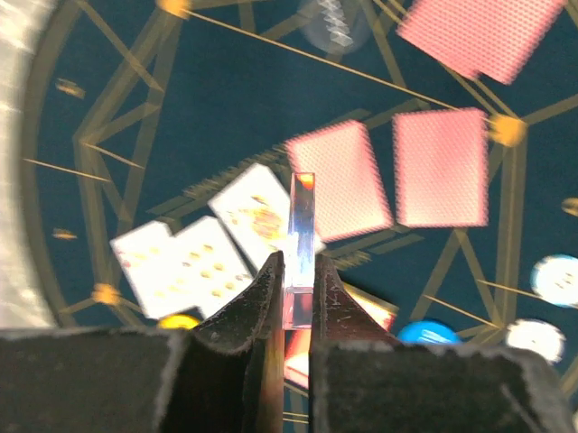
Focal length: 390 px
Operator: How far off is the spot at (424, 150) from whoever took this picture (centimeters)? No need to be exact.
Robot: Estimated at 30cm.
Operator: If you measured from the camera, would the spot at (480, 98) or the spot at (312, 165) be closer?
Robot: The spot at (480, 98) is closest.
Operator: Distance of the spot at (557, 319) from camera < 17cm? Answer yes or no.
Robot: No
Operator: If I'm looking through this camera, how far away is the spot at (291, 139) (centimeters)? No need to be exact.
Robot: 33cm from the camera.
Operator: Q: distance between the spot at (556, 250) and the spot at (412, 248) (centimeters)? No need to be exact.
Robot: I get 11cm.
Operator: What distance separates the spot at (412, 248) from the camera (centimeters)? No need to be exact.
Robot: I'd say 31cm.
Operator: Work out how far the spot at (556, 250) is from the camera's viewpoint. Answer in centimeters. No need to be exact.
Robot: Maybe 28cm.
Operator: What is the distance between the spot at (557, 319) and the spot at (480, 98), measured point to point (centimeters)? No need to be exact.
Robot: The distance is about 18cm.
